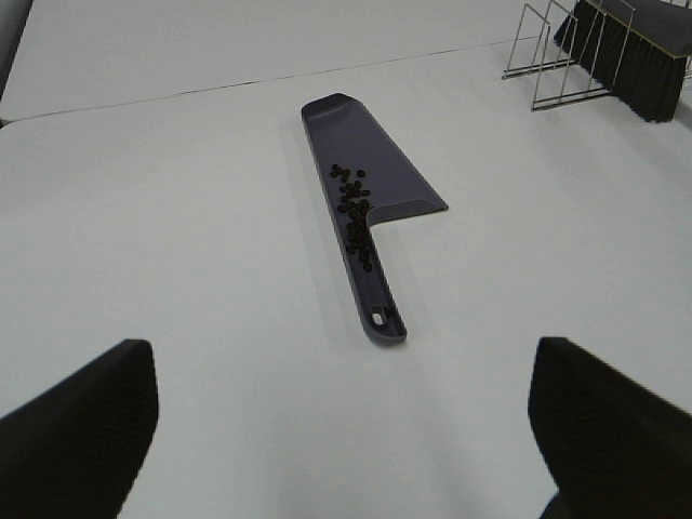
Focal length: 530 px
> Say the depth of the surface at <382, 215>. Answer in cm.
About 51.8 cm from the camera.
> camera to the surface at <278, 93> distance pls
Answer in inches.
It's 26.3 in away.
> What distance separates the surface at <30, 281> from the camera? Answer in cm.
Maybe 47.3 cm.
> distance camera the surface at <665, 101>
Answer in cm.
I'd estimate 59.2 cm.
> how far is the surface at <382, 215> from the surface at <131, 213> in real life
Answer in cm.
About 24.7 cm.
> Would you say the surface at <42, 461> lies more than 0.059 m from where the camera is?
yes
